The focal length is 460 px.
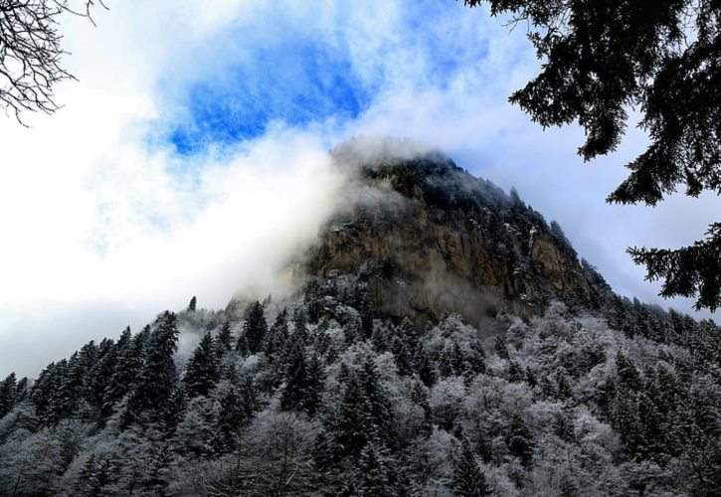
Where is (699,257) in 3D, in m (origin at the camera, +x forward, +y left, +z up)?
(4.57, -3.39, -0.09)

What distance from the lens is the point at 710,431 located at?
40.0m

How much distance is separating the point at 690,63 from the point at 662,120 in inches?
24.8

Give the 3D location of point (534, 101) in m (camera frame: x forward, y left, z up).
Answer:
(5.61, -2.14, 1.80)

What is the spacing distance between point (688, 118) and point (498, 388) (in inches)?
2258

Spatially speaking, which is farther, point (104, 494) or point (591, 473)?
point (591, 473)

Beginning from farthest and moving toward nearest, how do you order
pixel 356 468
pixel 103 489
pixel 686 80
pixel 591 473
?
1. pixel 591 473
2. pixel 103 489
3. pixel 356 468
4. pixel 686 80

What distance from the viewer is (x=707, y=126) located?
4789 mm

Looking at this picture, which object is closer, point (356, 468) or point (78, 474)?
point (356, 468)

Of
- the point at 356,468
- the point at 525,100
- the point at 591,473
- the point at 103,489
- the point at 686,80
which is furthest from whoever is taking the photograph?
the point at 591,473

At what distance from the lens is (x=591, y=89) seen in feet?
17.9

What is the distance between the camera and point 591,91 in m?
5.48

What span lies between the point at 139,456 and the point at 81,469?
5.95 meters

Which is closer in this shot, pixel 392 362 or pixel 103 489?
pixel 103 489

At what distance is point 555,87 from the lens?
5.48 meters

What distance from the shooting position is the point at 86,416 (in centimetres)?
5281

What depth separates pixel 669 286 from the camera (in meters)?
4.78

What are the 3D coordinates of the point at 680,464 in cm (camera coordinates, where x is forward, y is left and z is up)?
(3603, -2525, -1706)

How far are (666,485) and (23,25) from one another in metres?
48.9

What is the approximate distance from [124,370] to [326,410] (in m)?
29.2

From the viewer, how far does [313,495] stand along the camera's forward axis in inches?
1039

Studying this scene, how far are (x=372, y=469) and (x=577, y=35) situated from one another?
26.8 metres

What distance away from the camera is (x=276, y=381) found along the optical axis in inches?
2098
